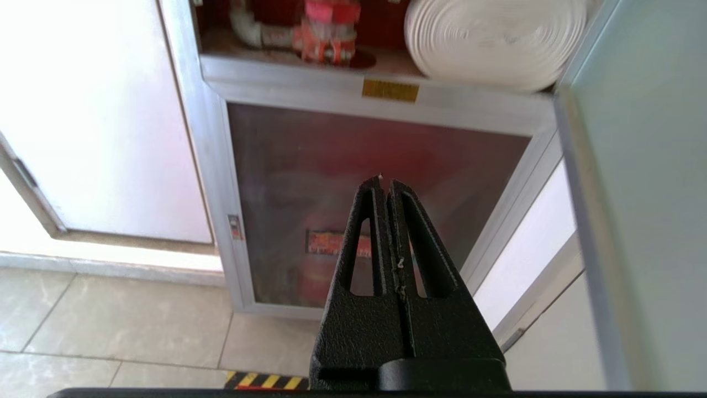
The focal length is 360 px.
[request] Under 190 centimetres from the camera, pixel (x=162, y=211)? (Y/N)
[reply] Y.
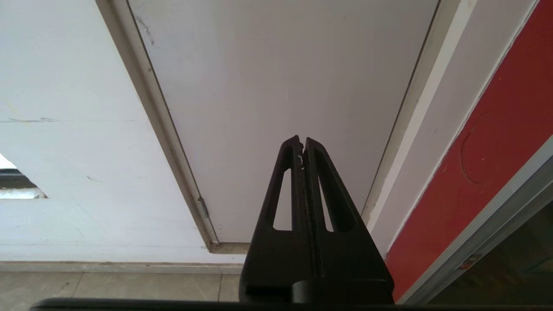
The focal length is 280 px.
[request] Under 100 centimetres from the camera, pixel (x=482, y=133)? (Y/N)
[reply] Y.
